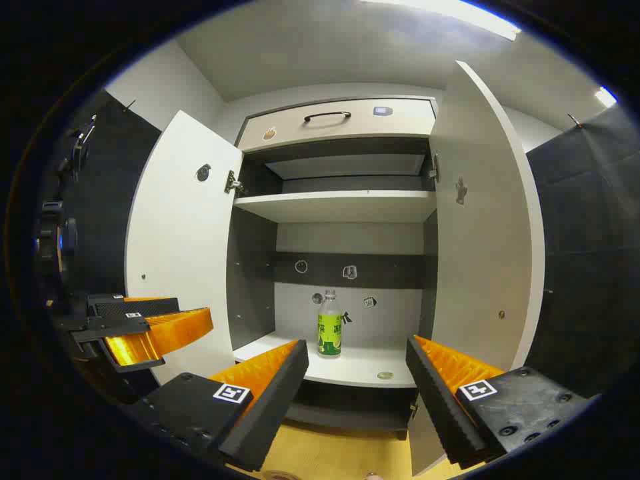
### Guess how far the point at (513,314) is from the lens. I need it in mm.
About 104 millimeters

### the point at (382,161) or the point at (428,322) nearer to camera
The point at (428,322)

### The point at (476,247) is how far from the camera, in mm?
About 194 millimeters

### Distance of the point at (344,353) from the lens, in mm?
About 517 millimeters

